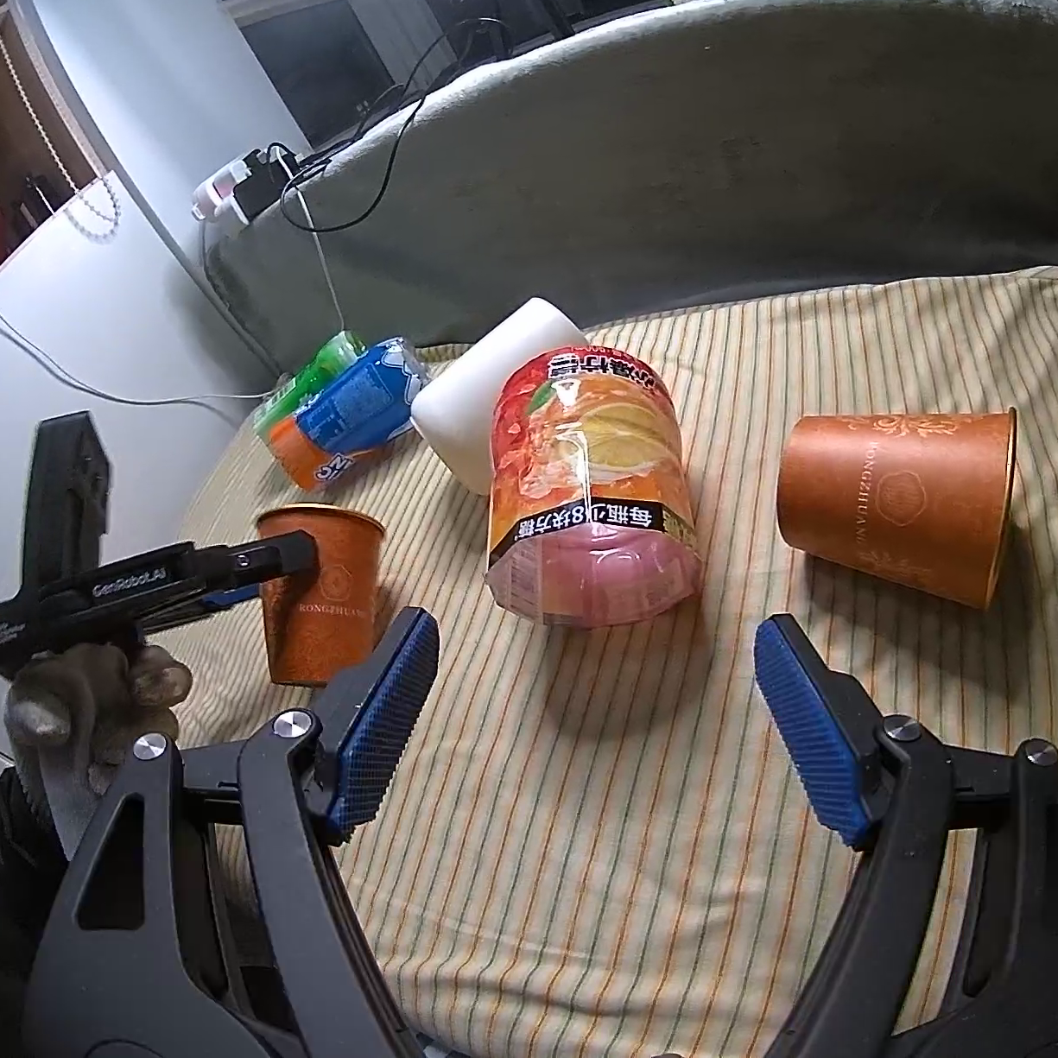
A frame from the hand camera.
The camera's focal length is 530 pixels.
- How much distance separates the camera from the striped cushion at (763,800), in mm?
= 155
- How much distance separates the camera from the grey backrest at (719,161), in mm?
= 309
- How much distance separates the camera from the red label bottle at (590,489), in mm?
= 174
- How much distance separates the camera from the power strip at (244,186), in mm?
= 398
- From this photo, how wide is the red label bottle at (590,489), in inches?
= 2.9
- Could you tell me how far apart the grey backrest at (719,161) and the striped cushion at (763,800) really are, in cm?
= 36.5
